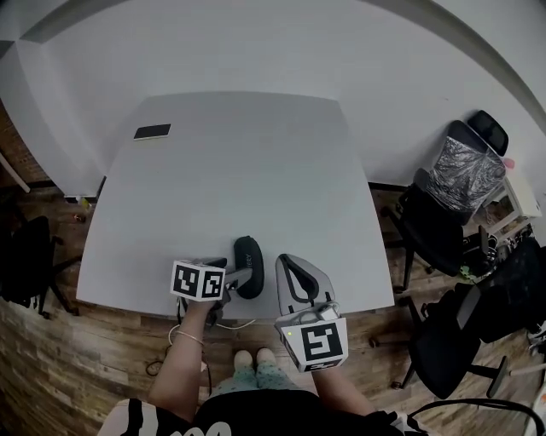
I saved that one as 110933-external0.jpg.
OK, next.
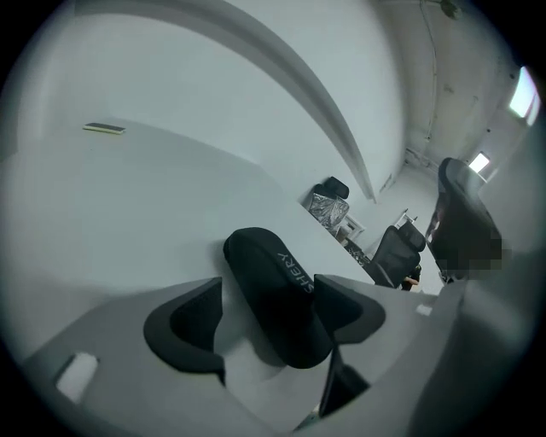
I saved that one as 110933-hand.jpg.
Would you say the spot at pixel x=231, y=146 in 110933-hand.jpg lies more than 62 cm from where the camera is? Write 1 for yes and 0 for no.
1

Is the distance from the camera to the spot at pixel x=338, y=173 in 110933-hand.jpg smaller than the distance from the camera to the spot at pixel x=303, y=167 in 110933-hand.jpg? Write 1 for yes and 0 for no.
0

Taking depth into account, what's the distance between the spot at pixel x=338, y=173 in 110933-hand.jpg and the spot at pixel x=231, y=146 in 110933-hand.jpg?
130.1 cm

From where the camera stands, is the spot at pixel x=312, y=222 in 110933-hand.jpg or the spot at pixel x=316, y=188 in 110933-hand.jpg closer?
the spot at pixel x=312, y=222 in 110933-hand.jpg

